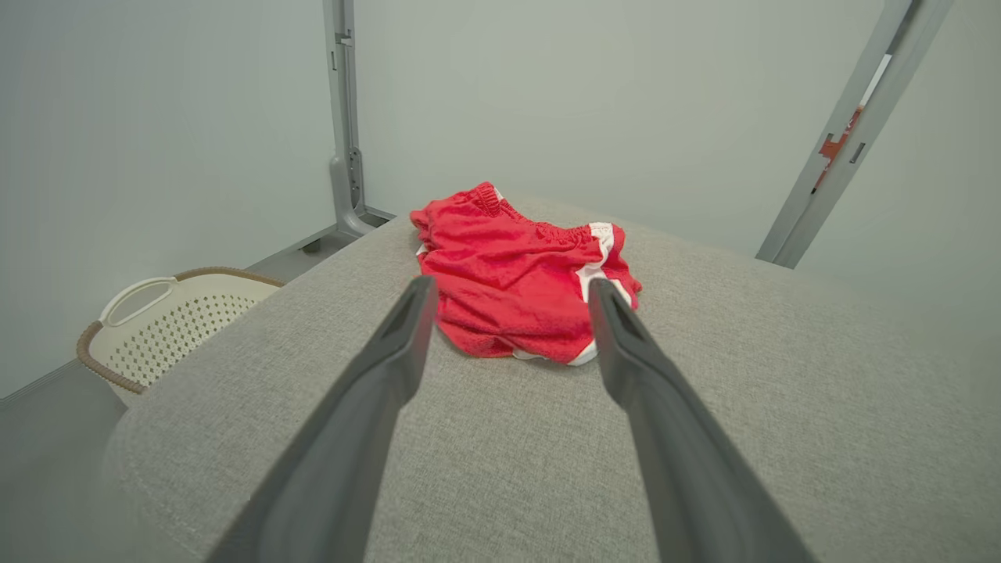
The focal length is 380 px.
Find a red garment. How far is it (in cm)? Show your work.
Position in the image: (512, 267)
Edges: (420, 263), (639, 283)
Size in pixels = √((639 - 420)² + (283 - 263)²) = 220 px
True size ≈ 18.7 cm
Distance from the camera = focal length · true size / size in pixels = 380 · 18.7 / 220 = 32.3 cm
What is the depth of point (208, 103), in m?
0.582
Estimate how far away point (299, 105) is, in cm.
74.8
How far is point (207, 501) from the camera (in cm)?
18.3
